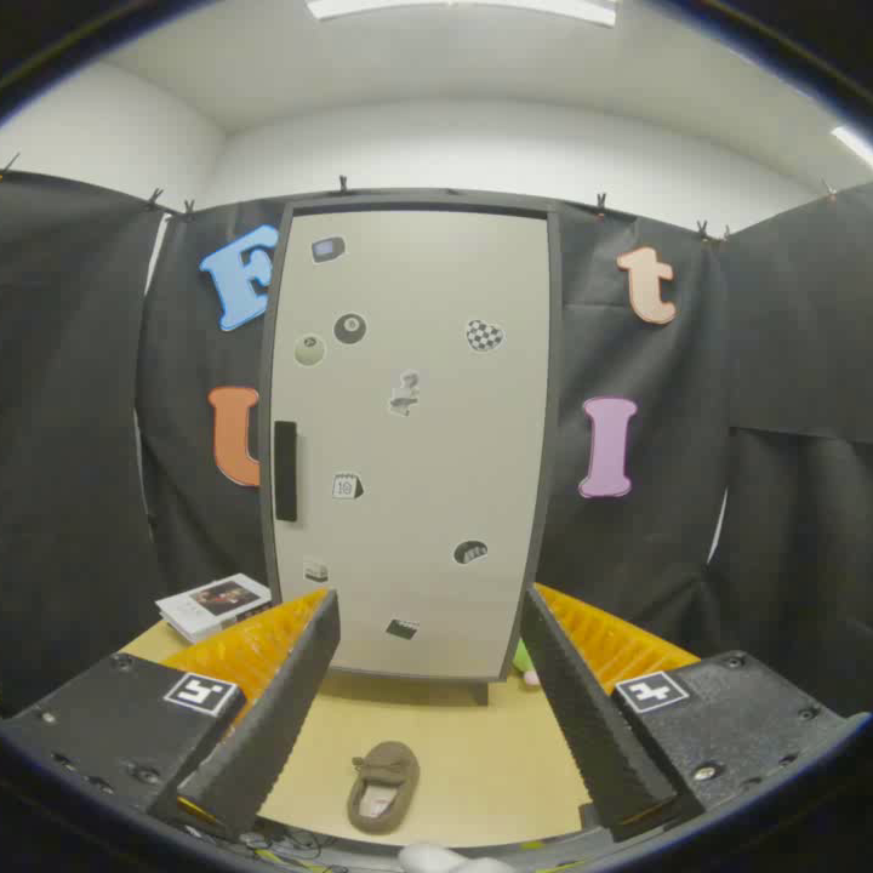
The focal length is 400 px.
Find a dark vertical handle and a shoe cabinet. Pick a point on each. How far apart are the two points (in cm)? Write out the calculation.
Dark vertical handle: at (285, 471), depth ≈ 51.3 cm
Shoe cabinet: at (410, 437), depth ≈ 49.9 cm
Difference in the image plane ≈ 17.7 cm
Depth difference = 51.3 - 49.9 = 1.4 cm
Distance = √(difference in the image plane² + depth difference²) = √(17.7² + 1.4²) = 17.8 cm
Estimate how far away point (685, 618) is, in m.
1.021
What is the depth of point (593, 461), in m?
1.023
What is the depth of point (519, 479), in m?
0.500
